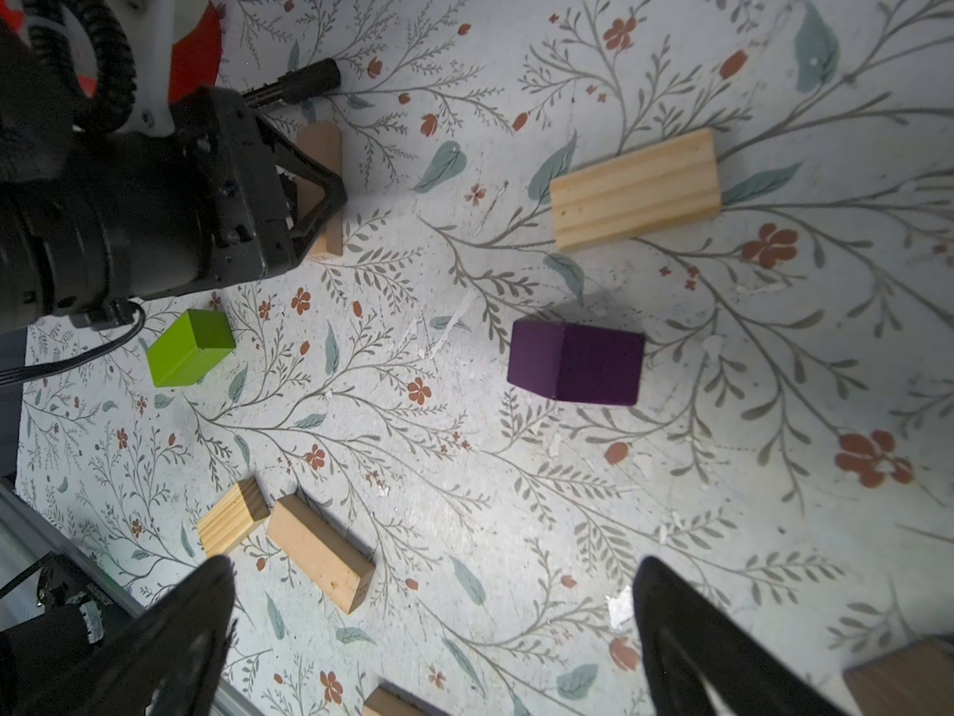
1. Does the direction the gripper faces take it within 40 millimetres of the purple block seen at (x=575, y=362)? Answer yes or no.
no
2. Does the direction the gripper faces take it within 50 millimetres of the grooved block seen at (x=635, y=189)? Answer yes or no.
no
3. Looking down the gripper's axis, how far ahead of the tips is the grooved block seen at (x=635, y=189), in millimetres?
Approx. 107 millimetres.
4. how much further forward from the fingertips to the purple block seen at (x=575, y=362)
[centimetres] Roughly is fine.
I'd say 8 centimetres.
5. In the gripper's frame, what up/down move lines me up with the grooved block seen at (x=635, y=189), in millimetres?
Go 69 millimetres up.
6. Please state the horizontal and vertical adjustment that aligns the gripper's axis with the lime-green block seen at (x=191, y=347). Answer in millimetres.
Move 164 millimetres left and 36 millimetres down.
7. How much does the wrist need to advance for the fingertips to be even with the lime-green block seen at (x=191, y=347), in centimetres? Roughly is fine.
Approx. 19 centimetres.
